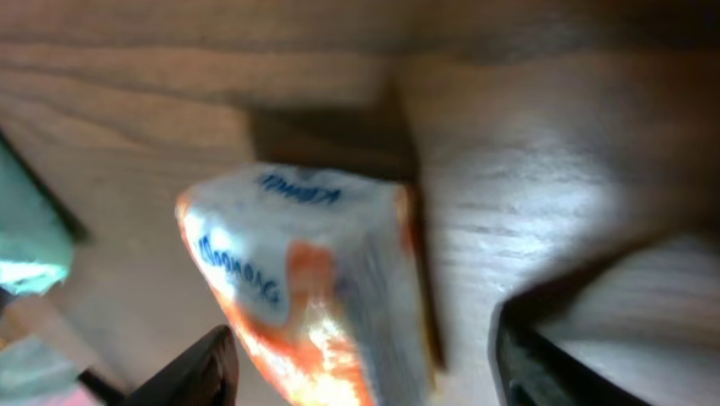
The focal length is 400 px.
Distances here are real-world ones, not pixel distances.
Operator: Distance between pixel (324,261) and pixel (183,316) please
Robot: Around 177 mm, point to point.
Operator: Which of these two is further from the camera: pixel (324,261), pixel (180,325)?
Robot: Pixel (180,325) is more distant.
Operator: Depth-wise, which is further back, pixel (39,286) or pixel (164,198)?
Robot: Pixel (39,286) is the farther one.
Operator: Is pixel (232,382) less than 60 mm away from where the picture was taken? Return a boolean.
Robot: false
